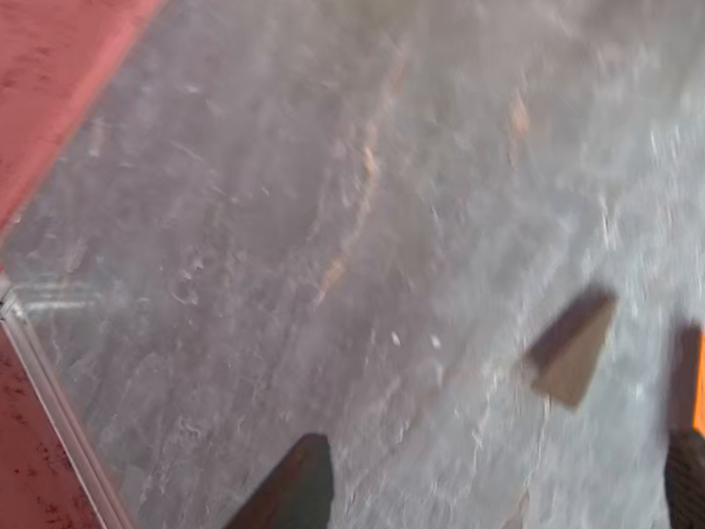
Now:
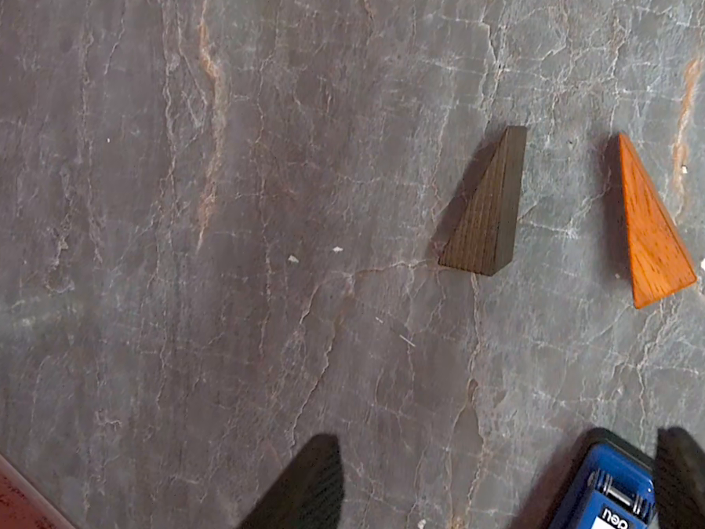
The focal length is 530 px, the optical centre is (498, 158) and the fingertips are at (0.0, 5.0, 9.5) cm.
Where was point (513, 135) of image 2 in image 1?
[612, 301]
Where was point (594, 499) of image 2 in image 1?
out of view
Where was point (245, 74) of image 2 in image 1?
[396, 178]
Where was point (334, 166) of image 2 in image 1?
[451, 273]
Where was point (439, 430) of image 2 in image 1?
out of view
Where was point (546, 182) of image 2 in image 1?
[626, 344]
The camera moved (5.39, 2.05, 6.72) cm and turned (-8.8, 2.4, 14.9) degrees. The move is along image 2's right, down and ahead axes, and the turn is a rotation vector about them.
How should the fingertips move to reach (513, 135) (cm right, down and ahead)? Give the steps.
In image 1: (612, 301)
Lens distortion: small
Without the rotation = (612, 301) rotated by (8.8, -2.4, -14.9) degrees = (608, 187)
Parallax in x = 608 − 513 = 95 px
Pixels from centre = 608 − 498 = 110 px
Depth = (focal length × move right − pixels from centre × move ahead) / parallax = (530 × 5.39 − 110 × 6.72) / 95 = (2856.7 − 739.2) / 95 = 2117.5 / 95 = 22.3 cm
Right of the camera = (x − centre x) × depth / focal length = (513 − 498) × 22.3 / 530 = 0.6 cm
Down from the camera = (y − centre y) × depth / focal length = (135 − 158) × 22.3 / 530 = -1.0 cm
Offset = (right, down, depth) − fingertips = (0.6, -1.0, 22.3) − (0.0, 5.0, 9.5) = (0.6, -6.0, 12.8) cm
Between the fingers? no
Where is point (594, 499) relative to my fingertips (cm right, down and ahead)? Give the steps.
In image 1: out of view, so can't triangulate
Estimated depth ≈ 20.6 cm
Right of the camera ≈ 3.7 cm
Down from the camera ≈ 12.4 cm
Offset = (right, down, depth) − fingertips = (3.7, 12.4, 20.6) − (0.0, 5.0, 9.5) = (3.7, 7.4, 11.1) cm
Between the fingers? no
